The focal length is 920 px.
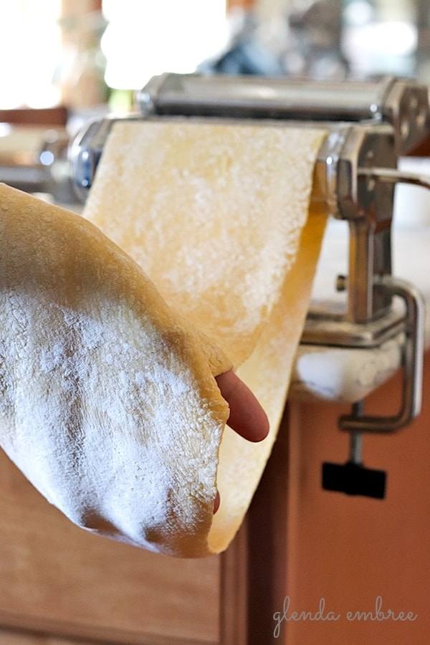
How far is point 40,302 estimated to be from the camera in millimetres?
394

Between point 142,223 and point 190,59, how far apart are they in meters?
3.73

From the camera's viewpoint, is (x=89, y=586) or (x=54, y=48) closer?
(x=89, y=586)

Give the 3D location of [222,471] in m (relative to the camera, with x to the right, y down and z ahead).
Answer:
(0.00, 0.08, 0.52)

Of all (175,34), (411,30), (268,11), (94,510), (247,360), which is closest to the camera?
(94,510)

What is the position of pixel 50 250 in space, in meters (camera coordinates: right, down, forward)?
(-0.07, -0.03, 0.39)

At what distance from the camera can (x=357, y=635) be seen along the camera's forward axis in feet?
2.10

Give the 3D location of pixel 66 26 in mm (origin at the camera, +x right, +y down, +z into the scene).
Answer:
(-440, -876, 2725)

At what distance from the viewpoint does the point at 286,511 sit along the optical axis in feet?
2.00

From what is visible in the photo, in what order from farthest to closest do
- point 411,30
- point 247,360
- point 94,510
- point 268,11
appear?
point 268,11, point 411,30, point 247,360, point 94,510

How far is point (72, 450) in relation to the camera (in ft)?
1.41

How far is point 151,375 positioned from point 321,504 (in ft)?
0.96

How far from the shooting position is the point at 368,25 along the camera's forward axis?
2.12 m

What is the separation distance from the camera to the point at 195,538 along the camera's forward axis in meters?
0.45

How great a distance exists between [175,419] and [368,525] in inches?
12.6

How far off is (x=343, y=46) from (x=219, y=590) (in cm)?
173

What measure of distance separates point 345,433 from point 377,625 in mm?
135

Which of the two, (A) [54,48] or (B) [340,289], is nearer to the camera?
(B) [340,289]

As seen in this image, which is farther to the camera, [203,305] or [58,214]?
[203,305]

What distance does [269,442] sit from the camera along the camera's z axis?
0.54 meters

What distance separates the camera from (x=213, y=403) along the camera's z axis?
1.27 feet

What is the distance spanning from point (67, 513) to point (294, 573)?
210 millimetres

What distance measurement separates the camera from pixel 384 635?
637mm
